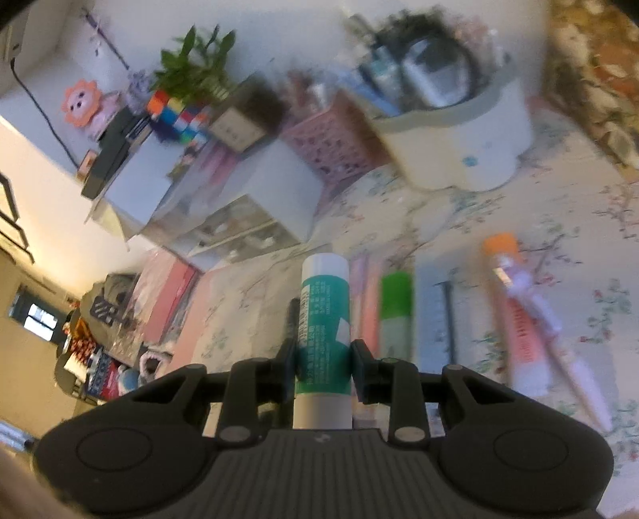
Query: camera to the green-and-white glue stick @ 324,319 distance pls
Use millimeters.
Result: ~136 millimeters
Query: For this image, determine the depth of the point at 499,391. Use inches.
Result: ~2.6 inches
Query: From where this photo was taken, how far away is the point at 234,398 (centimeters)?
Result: ~7.1 centimeters
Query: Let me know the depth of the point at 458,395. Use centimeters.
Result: ~7.0 centimeters
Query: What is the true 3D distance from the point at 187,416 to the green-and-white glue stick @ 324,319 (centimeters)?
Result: ~8.3 centimeters
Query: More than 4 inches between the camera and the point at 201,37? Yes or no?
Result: Yes
